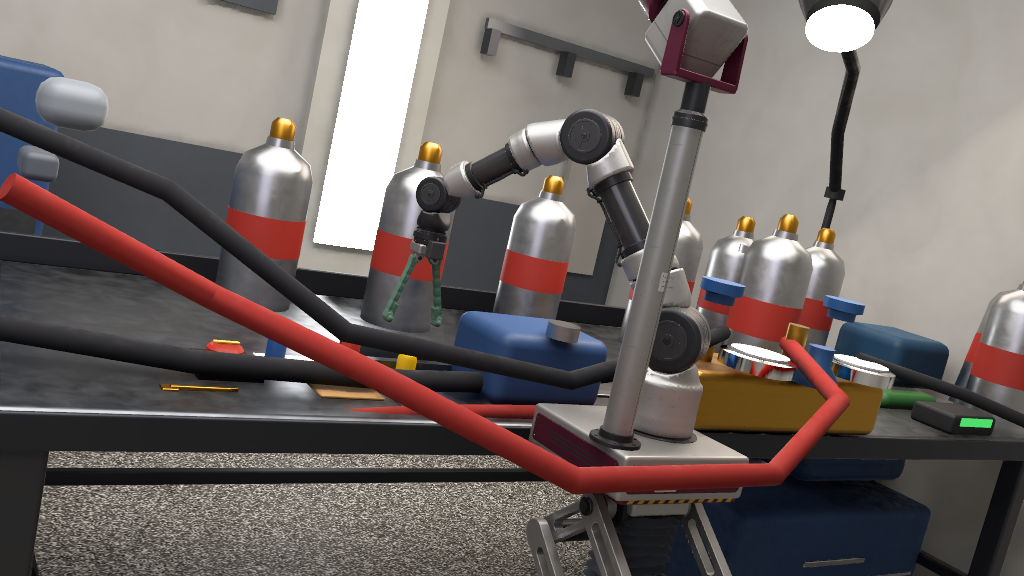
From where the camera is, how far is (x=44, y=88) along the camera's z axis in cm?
224.1

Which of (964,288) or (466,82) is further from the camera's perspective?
(466,82)

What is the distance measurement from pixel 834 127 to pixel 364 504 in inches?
83.98

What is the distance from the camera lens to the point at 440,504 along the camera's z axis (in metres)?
3.580

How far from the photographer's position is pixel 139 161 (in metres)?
3.805

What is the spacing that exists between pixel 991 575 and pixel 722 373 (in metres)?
1.569

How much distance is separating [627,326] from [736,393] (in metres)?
0.648

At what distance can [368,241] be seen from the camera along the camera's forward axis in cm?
429.5

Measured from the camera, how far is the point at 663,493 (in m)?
1.590

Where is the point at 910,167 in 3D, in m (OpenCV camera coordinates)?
(1.586, -0.480, 3.731)

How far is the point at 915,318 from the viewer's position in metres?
3.643

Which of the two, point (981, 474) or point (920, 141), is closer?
point (981, 474)

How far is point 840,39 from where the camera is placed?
261.3 cm

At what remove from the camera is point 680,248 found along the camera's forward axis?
9.414ft

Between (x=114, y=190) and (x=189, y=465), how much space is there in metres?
1.182

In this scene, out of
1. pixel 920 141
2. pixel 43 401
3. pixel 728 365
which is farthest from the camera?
pixel 920 141

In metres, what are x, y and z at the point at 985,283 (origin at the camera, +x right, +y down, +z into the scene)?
(1.729, -0.016, 3.424)

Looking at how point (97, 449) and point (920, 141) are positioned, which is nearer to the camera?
point (97, 449)

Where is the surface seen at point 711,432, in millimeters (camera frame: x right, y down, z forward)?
(449, 325, 2110)

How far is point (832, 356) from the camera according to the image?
7.091 ft

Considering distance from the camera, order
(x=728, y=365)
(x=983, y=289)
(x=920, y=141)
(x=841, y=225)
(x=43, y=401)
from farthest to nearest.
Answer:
(x=841, y=225), (x=920, y=141), (x=983, y=289), (x=728, y=365), (x=43, y=401)

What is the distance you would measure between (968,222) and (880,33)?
931mm

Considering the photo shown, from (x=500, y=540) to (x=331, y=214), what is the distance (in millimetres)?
1656
